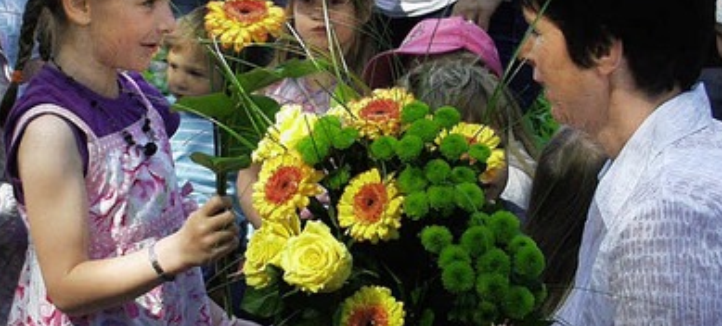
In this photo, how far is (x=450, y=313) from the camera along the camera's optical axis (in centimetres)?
276

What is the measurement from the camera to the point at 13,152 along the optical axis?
11.4ft

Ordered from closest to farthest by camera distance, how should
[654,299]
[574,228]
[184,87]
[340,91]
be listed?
1. [654,299]
2. [340,91]
3. [574,228]
4. [184,87]

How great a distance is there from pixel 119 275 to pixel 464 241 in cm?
85

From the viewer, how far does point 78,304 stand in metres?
3.41

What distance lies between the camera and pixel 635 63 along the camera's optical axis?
284 cm

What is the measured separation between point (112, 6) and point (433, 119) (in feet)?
3.03

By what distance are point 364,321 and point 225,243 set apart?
500 mm

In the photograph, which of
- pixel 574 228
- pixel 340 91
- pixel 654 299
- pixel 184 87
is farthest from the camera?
pixel 184 87

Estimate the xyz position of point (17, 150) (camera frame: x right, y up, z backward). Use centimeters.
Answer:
(-64, 2, -347)

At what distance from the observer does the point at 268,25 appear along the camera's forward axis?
9.95ft

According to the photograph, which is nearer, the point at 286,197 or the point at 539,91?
the point at 286,197

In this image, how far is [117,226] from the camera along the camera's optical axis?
352 cm

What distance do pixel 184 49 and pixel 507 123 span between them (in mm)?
1354

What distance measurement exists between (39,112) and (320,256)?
3.14ft

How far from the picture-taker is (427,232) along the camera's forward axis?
9.05 ft

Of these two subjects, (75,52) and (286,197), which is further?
(75,52)

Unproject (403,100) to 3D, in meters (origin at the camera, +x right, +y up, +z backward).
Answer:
(0.07, 0.10, -3.00)

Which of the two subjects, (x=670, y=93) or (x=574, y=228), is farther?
(x=574, y=228)

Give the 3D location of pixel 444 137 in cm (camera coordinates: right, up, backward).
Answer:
(13, 4, -286)

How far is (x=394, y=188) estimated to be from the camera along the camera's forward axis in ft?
9.23

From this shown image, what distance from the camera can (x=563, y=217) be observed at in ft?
12.7

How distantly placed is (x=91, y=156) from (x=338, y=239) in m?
0.82
